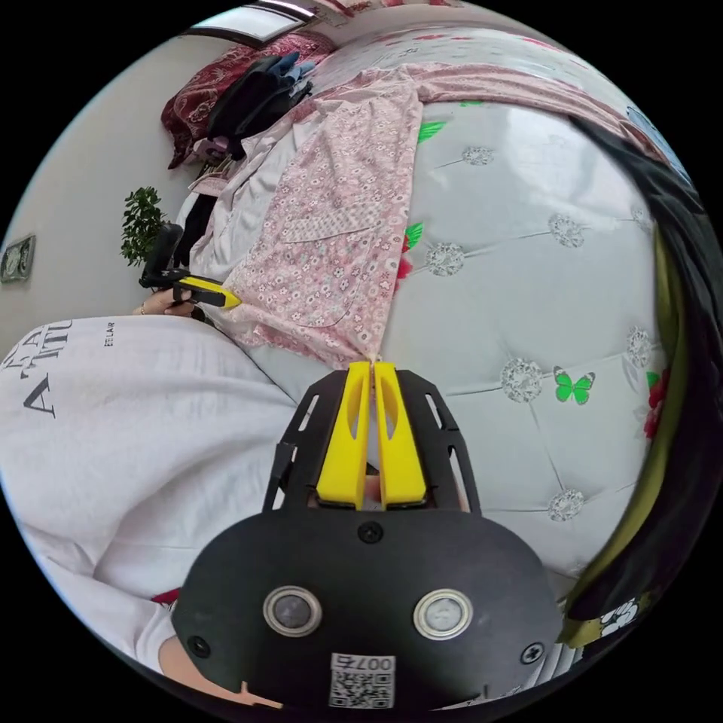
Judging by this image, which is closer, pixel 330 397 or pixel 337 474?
pixel 337 474

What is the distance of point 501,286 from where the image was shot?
0.138m

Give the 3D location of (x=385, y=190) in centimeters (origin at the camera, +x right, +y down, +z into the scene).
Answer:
(2.7, -20.4, 18.8)

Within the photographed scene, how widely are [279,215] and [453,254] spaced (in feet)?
0.971

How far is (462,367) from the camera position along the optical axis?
6.15 inches

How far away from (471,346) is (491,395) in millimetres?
42

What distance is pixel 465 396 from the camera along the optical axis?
0.503 feet

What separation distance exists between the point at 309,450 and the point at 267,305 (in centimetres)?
24.7

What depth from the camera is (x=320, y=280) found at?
9.09 inches

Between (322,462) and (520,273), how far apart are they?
187 mm

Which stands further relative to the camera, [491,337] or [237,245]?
[237,245]

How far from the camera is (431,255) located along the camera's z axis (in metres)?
0.167

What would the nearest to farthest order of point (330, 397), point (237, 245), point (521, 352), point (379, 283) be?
1. point (330, 397)
2. point (521, 352)
3. point (379, 283)
4. point (237, 245)

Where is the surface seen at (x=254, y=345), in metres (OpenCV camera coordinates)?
(-0.159, -0.037, 0.288)

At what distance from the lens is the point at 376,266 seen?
0.611 ft

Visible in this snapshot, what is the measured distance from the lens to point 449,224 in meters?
0.156

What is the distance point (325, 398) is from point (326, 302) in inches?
6.08

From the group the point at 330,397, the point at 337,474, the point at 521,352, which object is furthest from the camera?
the point at 521,352

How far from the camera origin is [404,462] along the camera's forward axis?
6.7cm

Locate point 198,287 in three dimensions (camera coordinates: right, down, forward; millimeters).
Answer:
(-252, -127, 251)

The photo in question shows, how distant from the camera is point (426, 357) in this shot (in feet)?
0.560

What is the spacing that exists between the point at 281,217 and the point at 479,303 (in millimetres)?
327

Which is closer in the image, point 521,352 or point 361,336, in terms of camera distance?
point 521,352
